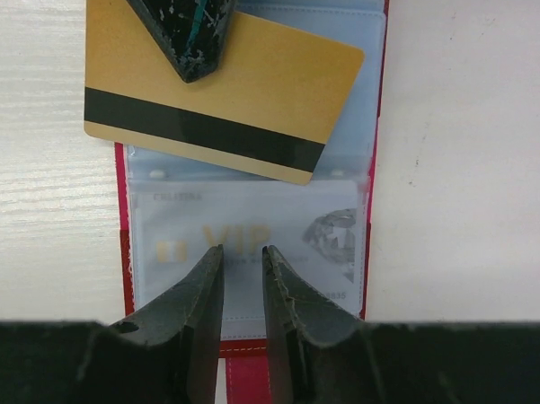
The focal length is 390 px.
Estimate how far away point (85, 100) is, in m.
0.13
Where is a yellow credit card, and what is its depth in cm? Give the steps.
Position in the image: (246, 119)
Edge pixels: (86, 55), (339, 114)
Apparent span = √((339 − 86)² + (114 − 55)²) = 260 px
Physical span ≈ 8.5 cm
Depth = focal length × physical span ÷ apparent span = 390 × 8.5 ÷ 260 = 12.8 cm
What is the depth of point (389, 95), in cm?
15.8
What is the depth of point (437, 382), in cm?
3.1
